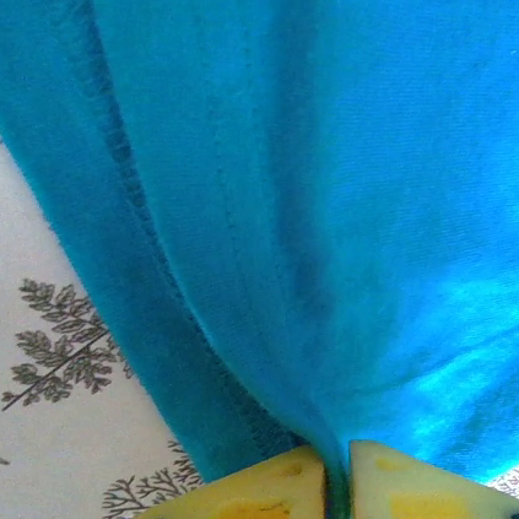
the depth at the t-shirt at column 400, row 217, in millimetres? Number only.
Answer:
93
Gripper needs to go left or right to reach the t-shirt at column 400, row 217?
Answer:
right
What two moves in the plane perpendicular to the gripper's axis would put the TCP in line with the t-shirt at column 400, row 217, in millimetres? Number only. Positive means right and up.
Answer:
(12, 44)
